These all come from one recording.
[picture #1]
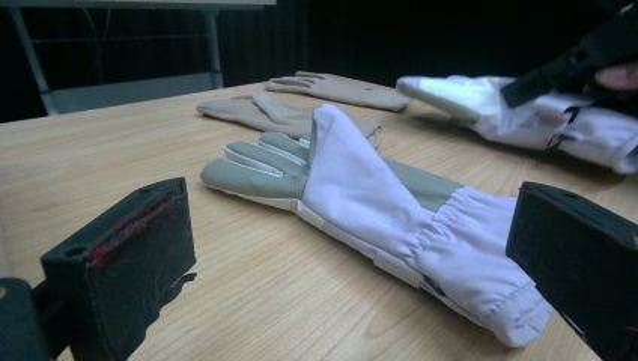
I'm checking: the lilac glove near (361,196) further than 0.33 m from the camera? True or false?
False

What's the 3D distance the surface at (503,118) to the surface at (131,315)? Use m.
Best guess: 0.368 m.

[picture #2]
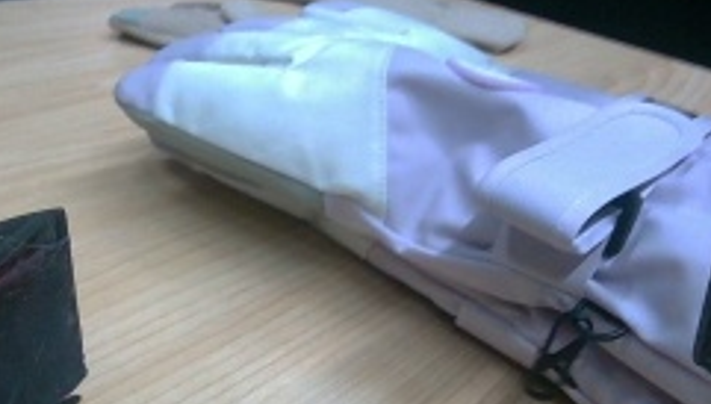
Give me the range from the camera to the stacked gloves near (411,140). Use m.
0.213 m, roughly.

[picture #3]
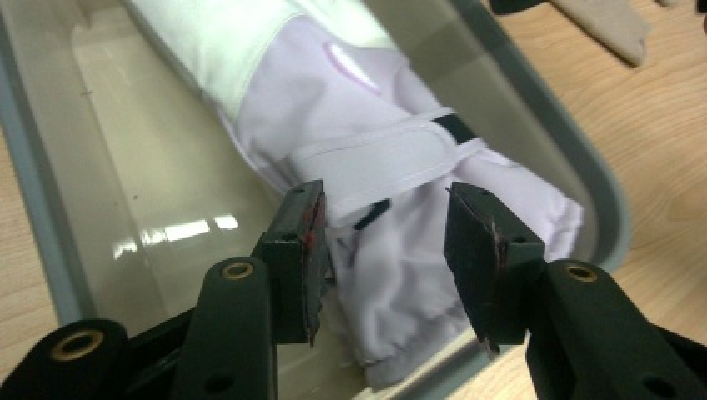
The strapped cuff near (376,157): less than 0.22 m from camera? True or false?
True

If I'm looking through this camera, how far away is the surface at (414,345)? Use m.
About 0.117 m from the camera.

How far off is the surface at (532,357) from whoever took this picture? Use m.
0.070 m.

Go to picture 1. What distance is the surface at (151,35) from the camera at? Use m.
Roughly 1.548 m.

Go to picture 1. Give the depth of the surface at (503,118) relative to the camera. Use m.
0.338 m or so.

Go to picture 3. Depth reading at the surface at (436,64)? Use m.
Roughly 0.212 m.

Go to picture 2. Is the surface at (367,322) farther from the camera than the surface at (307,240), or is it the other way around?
It would be the surface at (307,240).

